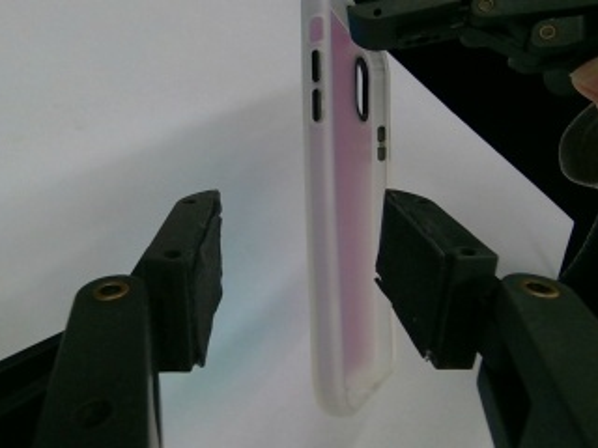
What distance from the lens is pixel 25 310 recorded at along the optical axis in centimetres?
18.3

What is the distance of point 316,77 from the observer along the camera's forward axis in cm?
13.2

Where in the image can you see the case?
(342,260)

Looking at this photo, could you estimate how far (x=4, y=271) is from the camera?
18.7 centimetres

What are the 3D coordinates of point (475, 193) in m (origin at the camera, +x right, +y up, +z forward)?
(0.190, 0.033, 0.449)

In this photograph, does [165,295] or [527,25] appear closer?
[165,295]

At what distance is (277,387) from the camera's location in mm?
225

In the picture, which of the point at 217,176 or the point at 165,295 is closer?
the point at 165,295

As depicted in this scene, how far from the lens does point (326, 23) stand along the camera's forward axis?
0.13m

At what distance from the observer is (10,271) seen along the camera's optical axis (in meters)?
0.19

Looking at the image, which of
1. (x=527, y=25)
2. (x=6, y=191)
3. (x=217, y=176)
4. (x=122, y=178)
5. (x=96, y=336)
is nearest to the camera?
(x=96, y=336)

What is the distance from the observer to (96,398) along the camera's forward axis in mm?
49

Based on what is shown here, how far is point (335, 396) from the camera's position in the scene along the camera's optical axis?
13.1 cm

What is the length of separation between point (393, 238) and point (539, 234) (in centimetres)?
43.7

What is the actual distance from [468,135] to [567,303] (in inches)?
19.39

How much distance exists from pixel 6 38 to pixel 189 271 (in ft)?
0.94

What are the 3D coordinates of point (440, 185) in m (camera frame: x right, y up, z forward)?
(0.143, 0.039, 0.421)

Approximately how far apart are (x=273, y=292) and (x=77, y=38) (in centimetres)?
23.5
